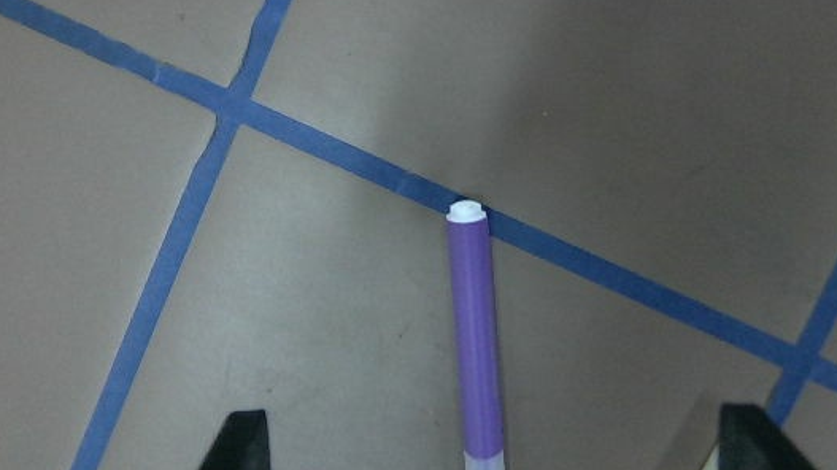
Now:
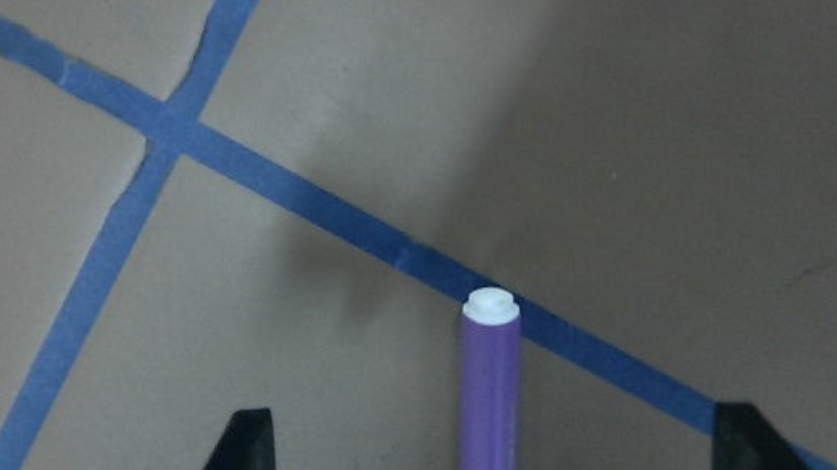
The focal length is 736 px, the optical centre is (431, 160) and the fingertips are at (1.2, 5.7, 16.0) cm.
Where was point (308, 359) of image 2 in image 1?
[341, 265]
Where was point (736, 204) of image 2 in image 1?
[635, 128]
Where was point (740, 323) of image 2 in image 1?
[648, 214]
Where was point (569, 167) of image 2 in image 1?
[513, 110]
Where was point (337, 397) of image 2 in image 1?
[363, 292]
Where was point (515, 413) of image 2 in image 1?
[491, 291]
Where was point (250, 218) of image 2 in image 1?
[292, 166]
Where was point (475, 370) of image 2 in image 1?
[458, 260]
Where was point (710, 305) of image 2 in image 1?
[624, 203]
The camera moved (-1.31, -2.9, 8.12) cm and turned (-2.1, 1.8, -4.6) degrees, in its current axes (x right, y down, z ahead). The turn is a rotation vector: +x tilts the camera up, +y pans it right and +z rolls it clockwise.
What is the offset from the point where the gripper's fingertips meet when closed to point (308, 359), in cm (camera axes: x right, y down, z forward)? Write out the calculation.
In image 1: (341, 265)
Lens distortion: small
With the camera's turn undone = (341, 265) rotated by (2.1, -1.8, 4.6) degrees = (311, 230)
Parallax in y = 230 - 359 = -129 px
Pixels from centre = 230 - 160 = 70 px
Depth = (focal length × move down - pixels from centre × move ahead) / parallax = (736 × (-2.9) - 70 × 8.12) / (-129) = (-2134.4 - 568.4) / (-129) = -2702.8 / (-129) = 21.0 cm
Right of the camera = (x - centre x) × depth / focal length = (308 - 431) × 21.0 / 736 = -3.5 cm
Down from the camera = (y - centre y) × depth / focal length = (359 - 160) × 21.0 / 736 = 5.7 cm
From the fingertips = (right, down, depth) - fingertips = (-3.5, 5.7, 21.0) - (1.2, 5.7, 16.0) = (-4.7, 0.0, 5.0) cm
Between the fingers? no
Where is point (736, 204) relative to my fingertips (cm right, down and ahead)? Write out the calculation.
In image 1: (635, 128)
Lens distortion: small
With the camera's turn undone = (635, 128) rotated by (2.1, -1.8, 4.6) degrees = (614, 117)
Parallax in x = 614 - 736 = -122 px
Pixels from centre = 614 - 431 = 183 px
Depth = (focal length × move right - pixels from centre × move ahead) / parallax = (736 × (-1.31) - 183 × 8.12) / (-122) = (-964.16 - 1485.96) / (-122) = -2450.12 / (-122) = 20.1 cm
Right of the camera = (x - centre x) × depth / focal length = (736 - 431) × 20.1 / 736 = 8.3 cm
Down from the camera = (y - centre y) × depth / focal length = (204 - 160) × 20.1 / 736 = 1.2 cm
From the fingertips = (right, down, depth) - fingertips = (8.3, 1.2, 20.1) - (1.2, 5.7, 16.0) = (7.1, -4.5, 4.1) cm
Between the fingers? no
